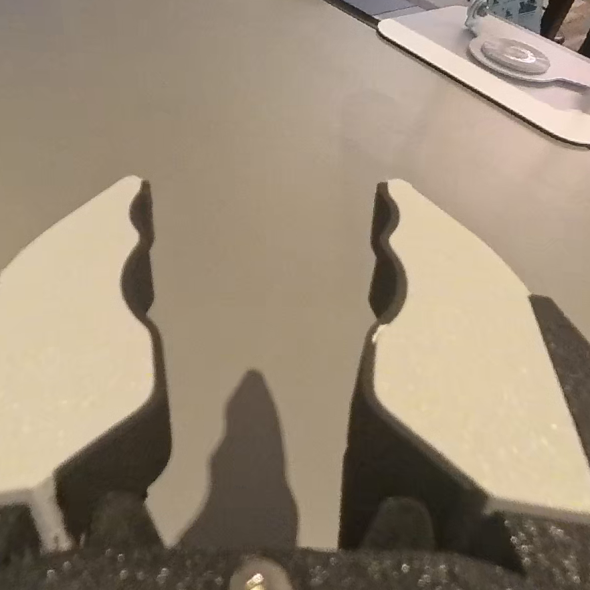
3D dist the spot at (226, 178) to the spot at (220, 526) (cm): 18.7
nearer to lens (the spot at (226, 178) / the spot at (429, 1)): spot at (226, 178)
the spot at (419, 21) distance from viewpoint (cm): 51.3
true distance the spot at (229, 446) to the spot at (13, 108) (cm): 24.8
3D dist the spot at (429, 1) to the spot at (419, 21) (cm): 8.1
which nearer the spot at (388, 425) vs the spot at (220, 526): spot at (388, 425)
the spot at (229, 446) camera distance (cm): 21.0
